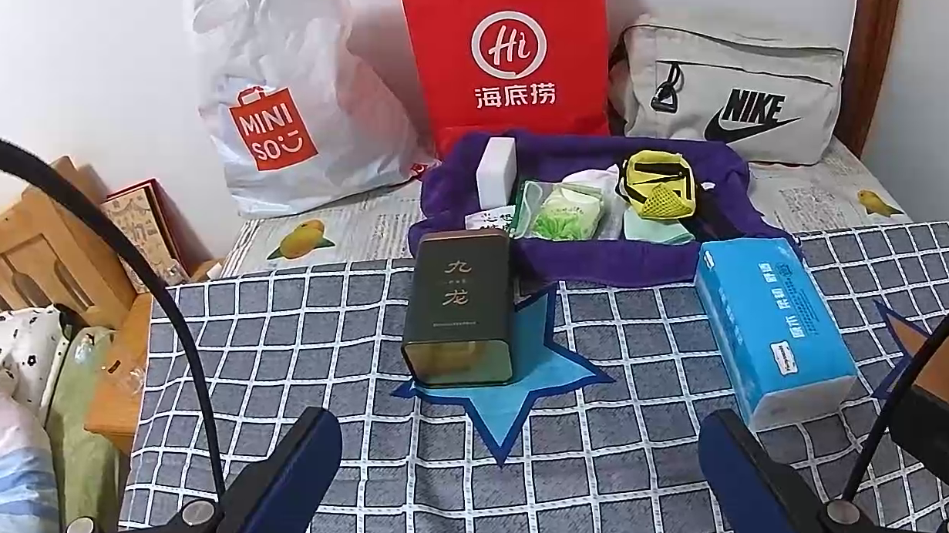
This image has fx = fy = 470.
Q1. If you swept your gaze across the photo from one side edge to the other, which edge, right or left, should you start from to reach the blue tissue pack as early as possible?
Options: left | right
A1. right

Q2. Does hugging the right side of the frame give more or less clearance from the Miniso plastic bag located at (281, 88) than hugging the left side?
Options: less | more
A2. more

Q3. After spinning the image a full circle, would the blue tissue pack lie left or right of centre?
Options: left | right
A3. right

